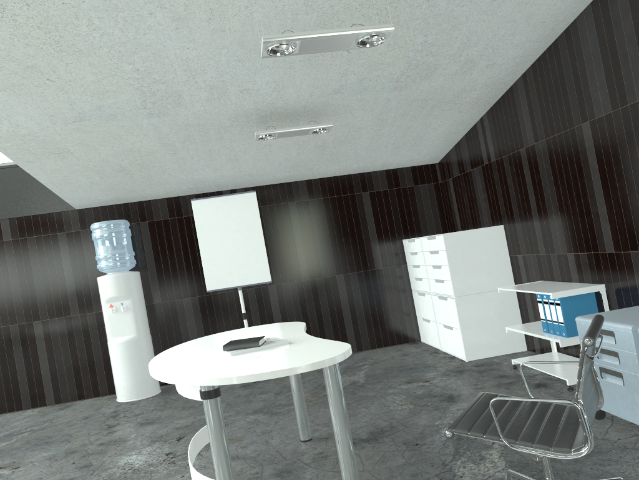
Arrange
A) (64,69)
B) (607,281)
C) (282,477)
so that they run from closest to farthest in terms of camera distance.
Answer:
(282,477) < (64,69) < (607,281)

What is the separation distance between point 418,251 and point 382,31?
11.4 feet

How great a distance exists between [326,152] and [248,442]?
9.32 ft

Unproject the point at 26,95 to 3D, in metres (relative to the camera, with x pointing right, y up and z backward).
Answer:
(-1.81, 0.89, -3.42)

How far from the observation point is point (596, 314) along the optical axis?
3171 mm

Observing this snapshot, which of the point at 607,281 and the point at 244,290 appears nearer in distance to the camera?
the point at 607,281

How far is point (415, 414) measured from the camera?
12.2ft

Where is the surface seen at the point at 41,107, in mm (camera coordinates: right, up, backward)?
(-1807, 862, -3597)

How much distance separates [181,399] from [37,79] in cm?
312

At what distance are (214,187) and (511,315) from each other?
3249 millimetres

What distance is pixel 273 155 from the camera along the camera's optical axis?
5242mm

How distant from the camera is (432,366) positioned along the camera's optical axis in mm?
5009

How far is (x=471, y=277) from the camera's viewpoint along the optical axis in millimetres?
4999

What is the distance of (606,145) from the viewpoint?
353cm

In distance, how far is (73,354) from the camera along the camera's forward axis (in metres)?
5.79

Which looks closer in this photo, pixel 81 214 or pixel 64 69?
pixel 64 69

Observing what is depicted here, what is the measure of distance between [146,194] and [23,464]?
2.76 meters

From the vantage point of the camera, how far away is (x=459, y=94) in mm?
4546

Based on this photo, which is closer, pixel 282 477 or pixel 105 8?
pixel 105 8

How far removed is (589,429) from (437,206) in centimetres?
461

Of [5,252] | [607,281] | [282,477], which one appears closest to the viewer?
[282,477]

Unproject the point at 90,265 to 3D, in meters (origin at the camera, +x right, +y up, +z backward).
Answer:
(-2.42, -0.27, -5.84)

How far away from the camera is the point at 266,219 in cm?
611
